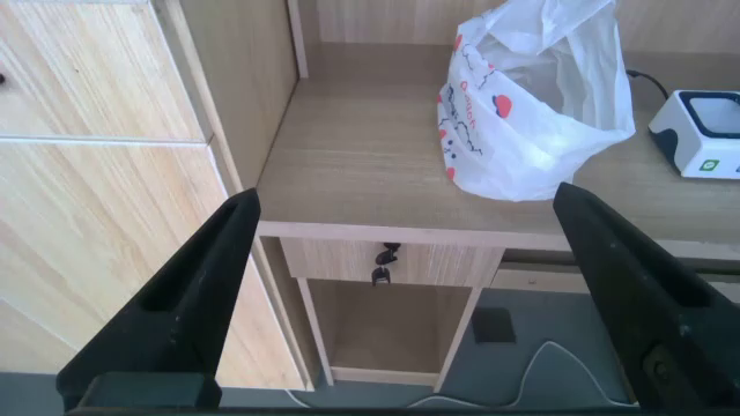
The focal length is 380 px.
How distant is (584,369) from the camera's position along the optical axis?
1.079 m

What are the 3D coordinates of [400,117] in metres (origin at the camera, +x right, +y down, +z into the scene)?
(0.043, -0.161, 0.594)

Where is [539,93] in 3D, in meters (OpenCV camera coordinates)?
(0.259, -0.199, 0.591)

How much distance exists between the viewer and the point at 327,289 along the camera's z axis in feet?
2.738

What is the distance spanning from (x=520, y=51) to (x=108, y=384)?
66.9 cm

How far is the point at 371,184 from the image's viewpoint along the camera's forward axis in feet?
1.644

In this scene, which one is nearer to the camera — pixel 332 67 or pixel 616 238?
pixel 616 238

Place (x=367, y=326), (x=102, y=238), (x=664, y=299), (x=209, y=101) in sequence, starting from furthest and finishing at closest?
(x=367, y=326) > (x=102, y=238) > (x=209, y=101) > (x=664, y=299)

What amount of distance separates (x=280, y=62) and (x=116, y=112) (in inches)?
10.53

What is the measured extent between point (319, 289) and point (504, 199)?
16.43 inches

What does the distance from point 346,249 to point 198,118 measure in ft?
0.792

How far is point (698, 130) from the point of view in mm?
481

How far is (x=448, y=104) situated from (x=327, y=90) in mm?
220

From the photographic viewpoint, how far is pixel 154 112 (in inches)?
13.91

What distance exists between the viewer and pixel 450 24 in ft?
2.350

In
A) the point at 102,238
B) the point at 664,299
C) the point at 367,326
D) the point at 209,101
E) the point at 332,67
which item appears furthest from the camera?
the point at 367,326

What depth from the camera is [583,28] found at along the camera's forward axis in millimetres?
542

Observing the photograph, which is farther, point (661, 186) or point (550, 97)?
point (550, 97)

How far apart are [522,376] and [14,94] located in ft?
3.864

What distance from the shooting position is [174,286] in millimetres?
90

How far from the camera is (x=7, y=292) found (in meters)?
0.681

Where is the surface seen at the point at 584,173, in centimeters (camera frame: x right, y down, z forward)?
(28.5, -6.3, 51.3)

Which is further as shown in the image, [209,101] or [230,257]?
[209,101]
